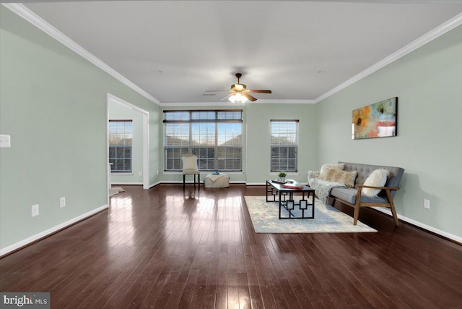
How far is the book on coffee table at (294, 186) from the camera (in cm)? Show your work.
Edges: (282, 185), (303, 187)
Actual size: about 38.1 cm
Size in pixels = sqrt((303 - 282)^2 + (187 - 185)^2) = 21 px
Focal length: about 220 px
Distance from the camera = focal length * actual size / size in pixels = 220 * 38.1 / 21 = 399.1 cm
